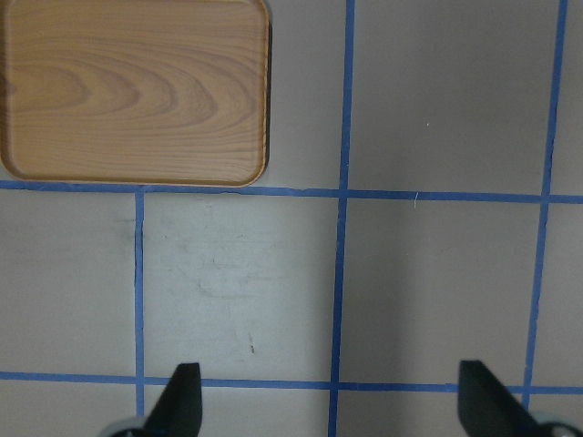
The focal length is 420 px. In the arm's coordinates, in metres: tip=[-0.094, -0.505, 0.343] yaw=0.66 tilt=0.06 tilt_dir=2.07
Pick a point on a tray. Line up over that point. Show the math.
Tray: pixel (138, 87)
Going straight down, the gripper lands at: (304, 253)
Offset right in the image ≈ -0.187 m
Offset up in the image ≈ 0.198 m
Image right, in the arm's axes = (cos(yaw), sin(yaw)) = (cos(0.66), sin(0.66)) = (0.790, 0.613)
Image up, in the arm's axes = (-sin(yaw), cos(yaw)) = (-0.613, 0.790)
Move = offset right × image right + offset up × image up = -0.187 × (0.790, 0.613) + 0.198 × (-0.613, 0.790) = (-0.269, 0.042) m
Goal = tip + move = (-0.094, -0.505) + (-0.269, 0.042) = (-0.363, -0.463) m
Distance to move = √((-0.269)² + 0.042²) = 0.272 m
Lined up already (within 0.02 m)? 0.272 ≥ 0.02, so no
